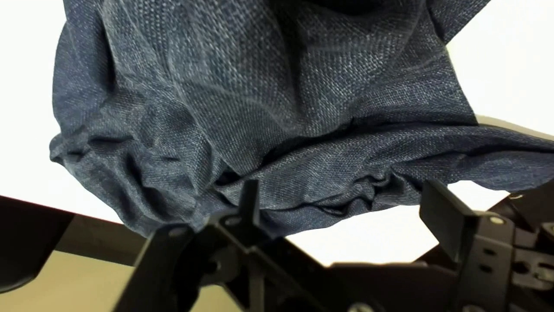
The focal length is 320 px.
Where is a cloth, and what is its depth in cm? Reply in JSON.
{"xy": [297, 94], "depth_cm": 29.2}
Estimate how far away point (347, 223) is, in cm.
59.5
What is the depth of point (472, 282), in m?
0.078
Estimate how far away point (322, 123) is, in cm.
32.5
